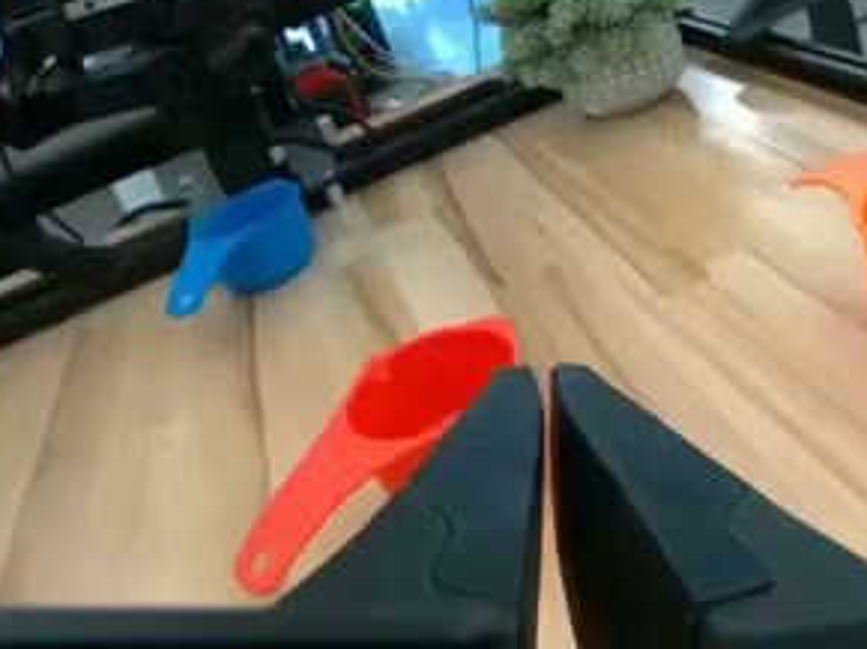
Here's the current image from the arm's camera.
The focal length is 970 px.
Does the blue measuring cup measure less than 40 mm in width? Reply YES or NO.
NO
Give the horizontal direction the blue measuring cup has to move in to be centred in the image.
right
